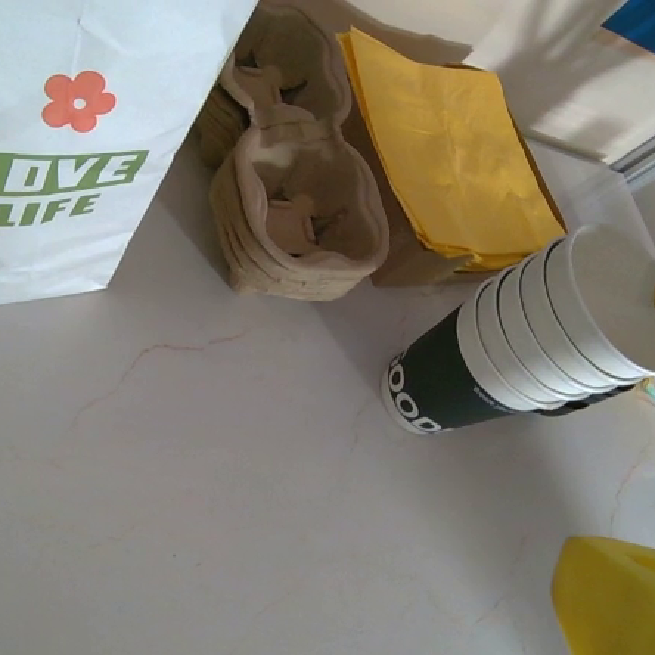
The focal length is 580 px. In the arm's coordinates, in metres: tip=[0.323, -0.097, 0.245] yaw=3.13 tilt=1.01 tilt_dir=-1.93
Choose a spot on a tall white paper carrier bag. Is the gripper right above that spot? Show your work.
Tall white paper carrier bag: pixel (24, 124)
Where the gripper would land: (36, 621)
Gap right in the picture ≈ -0.051 m
Gap up in the picture ≈ 0.152 m
Picture right, in the arm's axes = (cos(yaw), sin(yaw)) = (cos(3.13), sin(3.13)) = (-1.000, 0.012)
Picture up, in the arm's axes = (-sin(yaw), cos(yaw)) = (-0.012, -1.000)
Move = gap right · picture right + gap up · picture up = -0.051 · (-1.000, 0.012) + 0.152 · (-0.012, -1.000) = (0.049, -0.153) m
Target = tip + move = (0.323, -0.097) + (0.049, -0.153) = (0.372, -0.250) m
Length of the move = √(0.049² + (-0.153)²) = 0.161 m
Lined up (within 0.02 m)? 0.161 ≥ 0.02, so no
